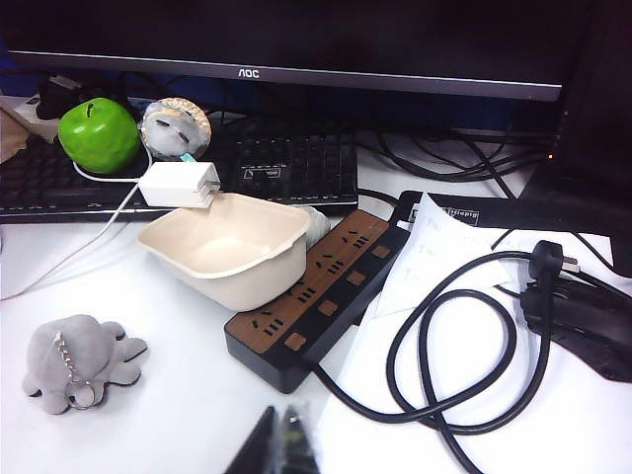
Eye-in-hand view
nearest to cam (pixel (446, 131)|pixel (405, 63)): pixel (405, 63)
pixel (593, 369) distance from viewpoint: 368 millimetres
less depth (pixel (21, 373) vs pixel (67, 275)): pixel (21, 373)
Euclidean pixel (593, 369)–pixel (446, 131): 361 millimetres
